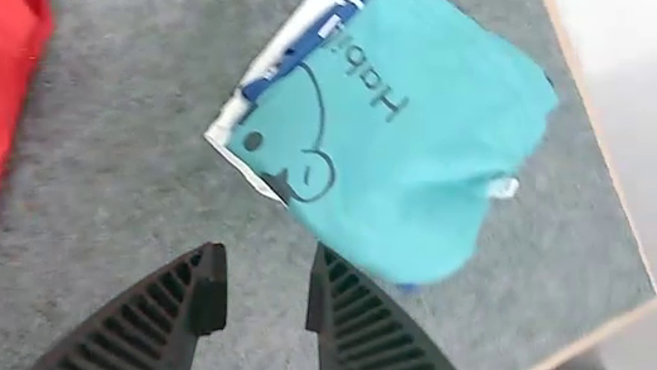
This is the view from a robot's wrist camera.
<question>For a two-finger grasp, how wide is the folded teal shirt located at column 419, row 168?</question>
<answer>About 16.7 centimeters.</answer>
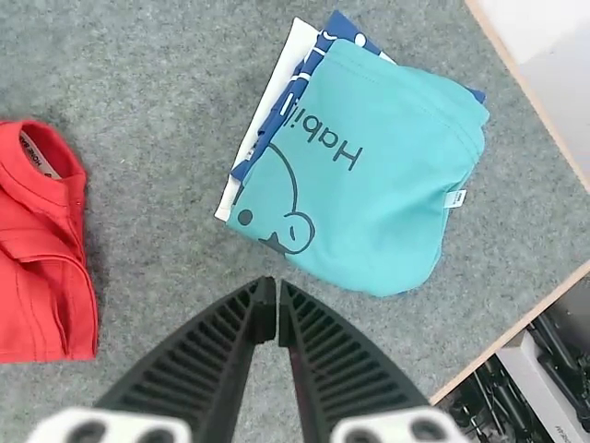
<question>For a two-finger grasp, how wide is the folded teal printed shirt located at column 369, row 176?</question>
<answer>About 12.9 centimeters.</answer>
